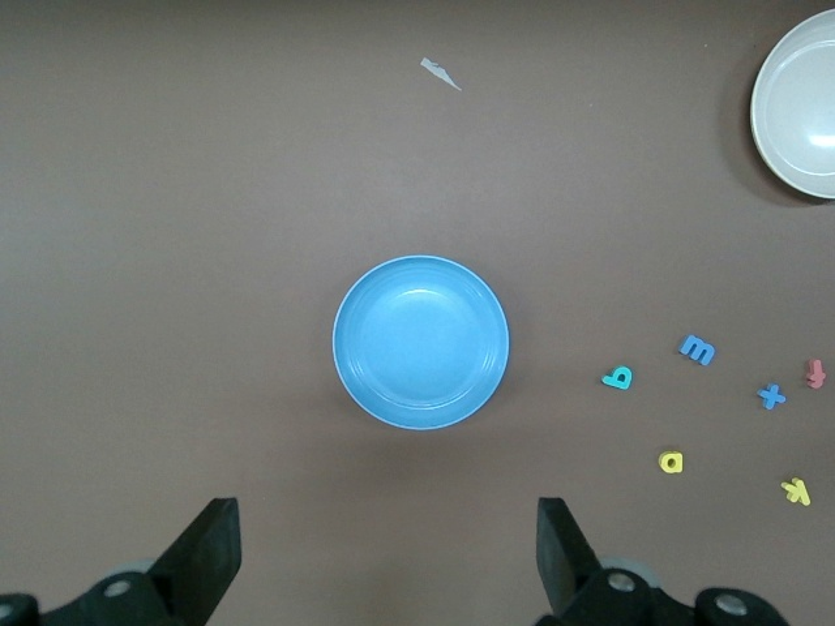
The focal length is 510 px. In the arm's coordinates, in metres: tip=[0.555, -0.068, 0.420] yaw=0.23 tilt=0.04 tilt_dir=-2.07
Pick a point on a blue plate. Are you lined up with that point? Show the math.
Blue plate: at (422, 342)
Where the gripper would land: (424, 328)
Offset right in the picture ≈ -0.003 m
Offset up in the picture ≈ -0.016 m
Picture right, in the arm's axes = (cos(yaw), sin(yaw)) = (cos(0.23), sin(0.23)) = (0.974, 0.228)
Picture up, in the arm's axes = (-sin(yaw), cos(yaw)) = (-0.228, 0.974)
Move = offset right · picture right + offset up · picture up = -0.003 · (0.974, 0.228) + (-0.016) · (-0.228, 0.974) = (0.001, -0.016) m
Target = tip + move = (0.555, -0.068) + (0.001, -0.016) = (0.556, -0.084) m
Distance to move = √(0.001² + (-0.016)²) = 0.016 m
Lined up (within 0.02 m)? 0.016 < 0.02, so yes
